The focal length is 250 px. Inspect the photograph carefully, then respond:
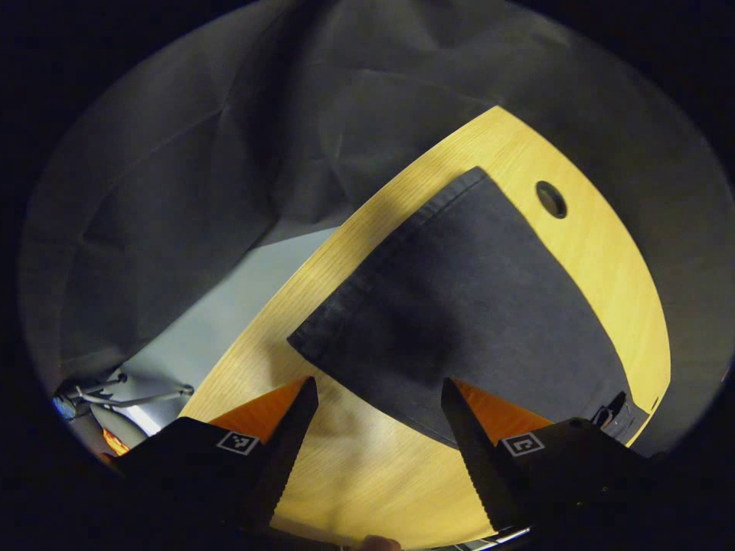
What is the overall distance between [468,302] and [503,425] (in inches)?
6.21

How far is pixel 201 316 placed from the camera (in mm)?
790

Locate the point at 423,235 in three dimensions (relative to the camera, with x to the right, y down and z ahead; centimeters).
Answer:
(5.3, -4.4, 22.9)

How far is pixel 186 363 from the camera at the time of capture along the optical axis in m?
0.754

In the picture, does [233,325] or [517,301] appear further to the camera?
[233,325]

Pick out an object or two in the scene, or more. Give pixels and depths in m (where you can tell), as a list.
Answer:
- jeans (458, 306): 0.222 m
- cuffs (382, 283)

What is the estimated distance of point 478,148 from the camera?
28.5 centimetres

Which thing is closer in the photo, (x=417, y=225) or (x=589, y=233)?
(x=417, y=225)

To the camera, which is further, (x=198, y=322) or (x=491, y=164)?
(x=198, y=322)

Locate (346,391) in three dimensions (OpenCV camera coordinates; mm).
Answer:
(-20, 116, 194)

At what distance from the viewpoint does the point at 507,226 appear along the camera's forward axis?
250mm

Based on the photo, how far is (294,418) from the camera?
0.105 m

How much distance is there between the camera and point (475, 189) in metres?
0.249

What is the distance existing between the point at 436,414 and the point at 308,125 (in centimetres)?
60.4

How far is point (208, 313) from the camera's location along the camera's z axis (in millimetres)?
796

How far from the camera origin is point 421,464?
186 mm

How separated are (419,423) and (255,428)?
0.174 m

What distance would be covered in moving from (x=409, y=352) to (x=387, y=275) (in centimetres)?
8.1
